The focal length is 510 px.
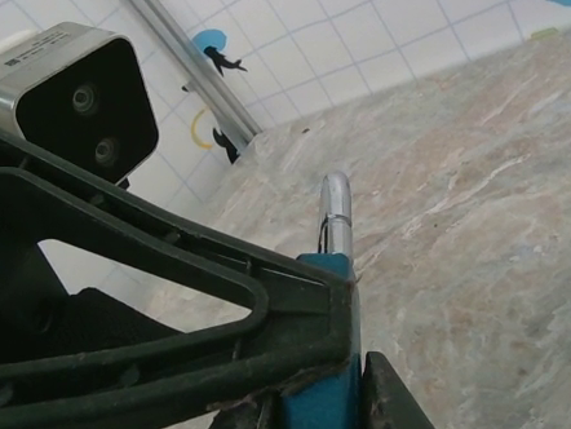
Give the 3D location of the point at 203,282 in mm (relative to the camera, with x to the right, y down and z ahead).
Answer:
(-14, 11, 85)

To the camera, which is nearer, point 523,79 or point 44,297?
point 44,297

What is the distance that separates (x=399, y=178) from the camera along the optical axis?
19.12 inches

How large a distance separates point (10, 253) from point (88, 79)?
61 millimetres

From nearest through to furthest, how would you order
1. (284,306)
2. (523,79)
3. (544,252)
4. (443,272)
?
(284,306) < (544,252) < (443,272) < (523,79)

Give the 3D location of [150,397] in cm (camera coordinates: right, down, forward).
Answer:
(-1.8, 2.4, 6.9)

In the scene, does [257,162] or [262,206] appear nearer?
[262,206]

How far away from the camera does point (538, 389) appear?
0.26 metres

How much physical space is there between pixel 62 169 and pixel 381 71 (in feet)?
2.14

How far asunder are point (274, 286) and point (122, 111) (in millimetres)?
93

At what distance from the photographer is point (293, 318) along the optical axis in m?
0.08

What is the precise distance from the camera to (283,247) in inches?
20.77

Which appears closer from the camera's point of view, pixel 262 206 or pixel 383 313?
pixel 383 313

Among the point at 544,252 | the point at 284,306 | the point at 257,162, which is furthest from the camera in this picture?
the point at 257,162

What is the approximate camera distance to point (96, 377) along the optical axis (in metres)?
0.07

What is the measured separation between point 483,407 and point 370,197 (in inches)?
10.15

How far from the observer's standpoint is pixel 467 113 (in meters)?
0.49

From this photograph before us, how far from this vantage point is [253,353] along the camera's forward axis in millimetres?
75

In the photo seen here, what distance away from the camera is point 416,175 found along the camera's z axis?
472 millimetres

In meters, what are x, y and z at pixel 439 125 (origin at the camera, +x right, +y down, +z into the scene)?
(0.159, -0.091, 0.510)

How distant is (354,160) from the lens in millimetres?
570

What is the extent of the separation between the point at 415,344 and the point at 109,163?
24.5 cm
